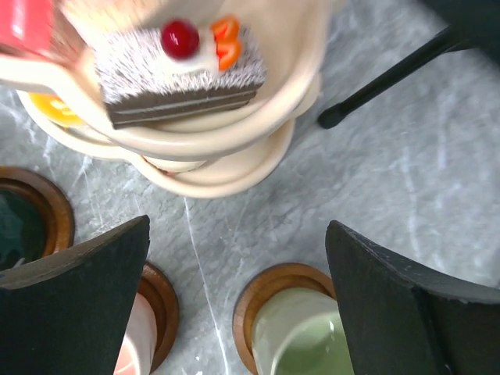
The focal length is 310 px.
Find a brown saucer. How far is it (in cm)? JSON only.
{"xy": [155, 287], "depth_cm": 26.2}
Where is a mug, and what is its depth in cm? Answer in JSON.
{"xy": [299, 336], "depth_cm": 20.4}
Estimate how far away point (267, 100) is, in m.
0.15
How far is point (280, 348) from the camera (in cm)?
19.2
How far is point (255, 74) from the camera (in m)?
0.13
